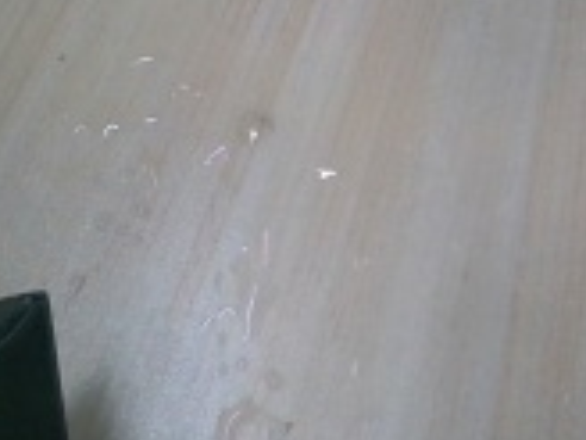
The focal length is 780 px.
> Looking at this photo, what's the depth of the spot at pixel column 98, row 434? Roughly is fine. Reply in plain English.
The distance between the lens and the spot at pixel column 98, row 434 is 100 mm.
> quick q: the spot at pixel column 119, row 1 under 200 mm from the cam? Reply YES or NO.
YES.
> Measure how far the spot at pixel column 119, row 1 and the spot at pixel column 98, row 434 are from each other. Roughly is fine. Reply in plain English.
The vector from the spot at pixel column 119, row 1 to the spot at pixel column 98, row 434 has a length of 76 mm.
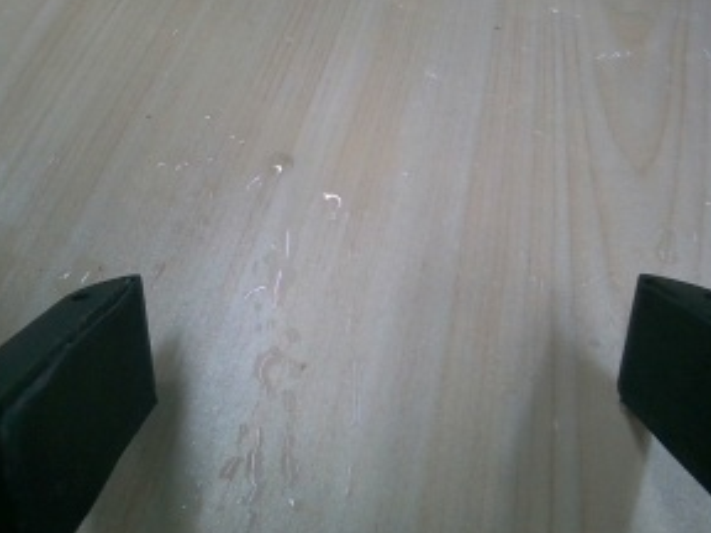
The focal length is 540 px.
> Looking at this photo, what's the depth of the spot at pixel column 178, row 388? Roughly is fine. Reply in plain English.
The distance between the lens and the spot at pixel column 178, row 388 is 98 mm.
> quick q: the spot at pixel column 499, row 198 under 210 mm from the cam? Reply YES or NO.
YES.
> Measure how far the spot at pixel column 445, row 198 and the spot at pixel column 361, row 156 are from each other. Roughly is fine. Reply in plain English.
The vector from the spot at pixel column 445, row 198 to the spot at pixel column 361, row 156 has a length of 22 mm.
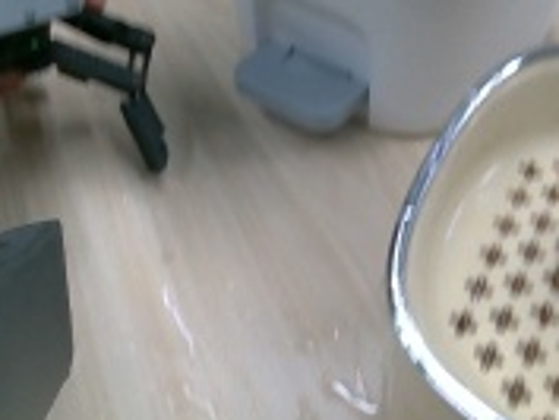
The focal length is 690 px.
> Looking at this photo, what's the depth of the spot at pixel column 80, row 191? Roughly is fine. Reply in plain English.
The distance between the lens and the spot at pixel column 80, row 191 is 360 mm.
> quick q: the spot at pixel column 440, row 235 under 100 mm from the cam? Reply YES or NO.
NO.
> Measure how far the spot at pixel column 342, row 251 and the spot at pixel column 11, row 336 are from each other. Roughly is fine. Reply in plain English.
The vector from the spot at pixel column 342, row 251 to the spot at pixel column 11, row 336 has a length of 267 mm.
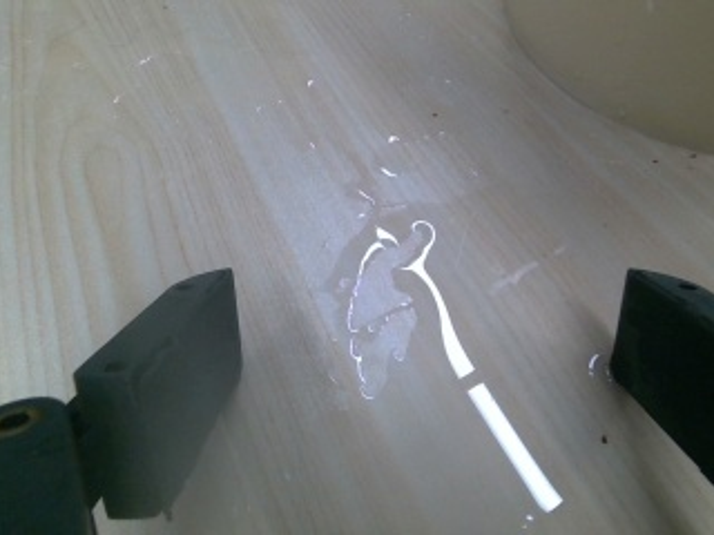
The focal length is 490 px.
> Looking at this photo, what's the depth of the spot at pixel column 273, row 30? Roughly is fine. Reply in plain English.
The distance between the lens and the spot at pixel column 273, row 30 is 160 mm.
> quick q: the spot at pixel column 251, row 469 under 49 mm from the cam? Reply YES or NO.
NO.
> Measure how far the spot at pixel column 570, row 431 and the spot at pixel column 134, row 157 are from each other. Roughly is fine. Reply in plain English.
The vector from the spot at pixel column 570, row 431 to the spot at pixel column 134, row 157 has a length of 128 mm.
